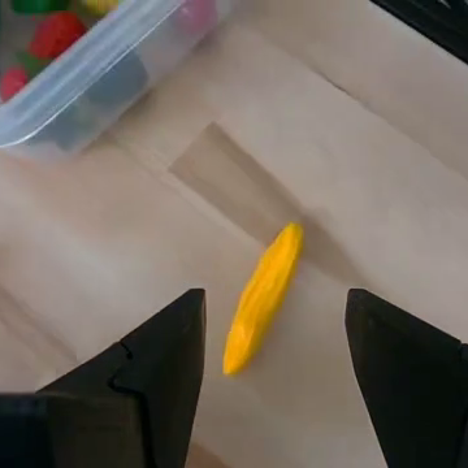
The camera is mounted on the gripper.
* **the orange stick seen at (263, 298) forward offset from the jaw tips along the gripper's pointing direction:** 2 inches
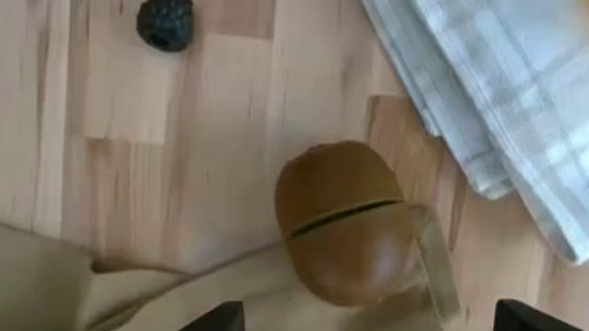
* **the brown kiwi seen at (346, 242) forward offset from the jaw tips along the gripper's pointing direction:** 3 inches
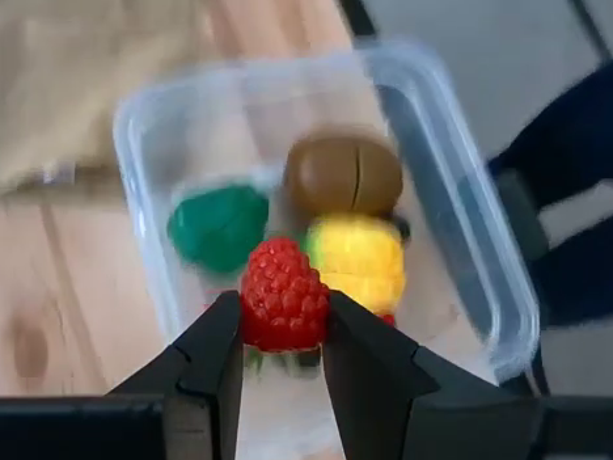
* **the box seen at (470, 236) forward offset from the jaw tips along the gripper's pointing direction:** 4 inches
